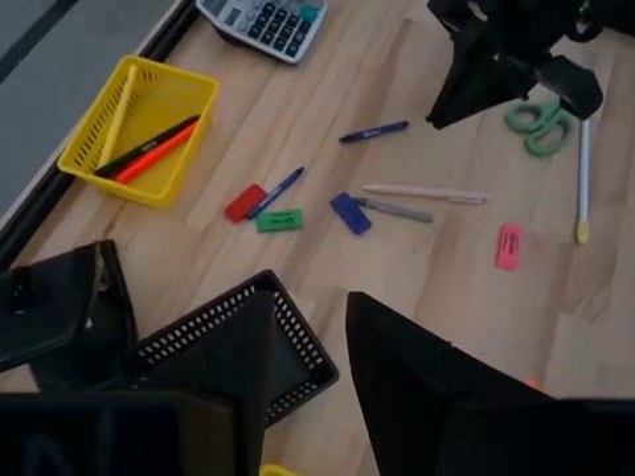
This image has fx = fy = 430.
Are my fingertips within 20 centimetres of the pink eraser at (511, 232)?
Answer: Nope
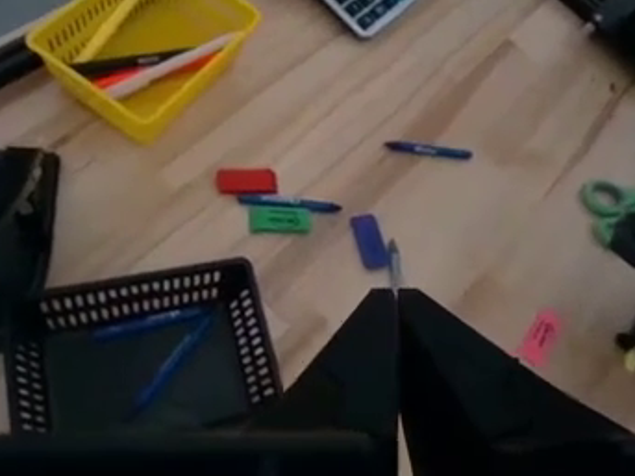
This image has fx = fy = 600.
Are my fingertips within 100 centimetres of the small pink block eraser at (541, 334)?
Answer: Yep
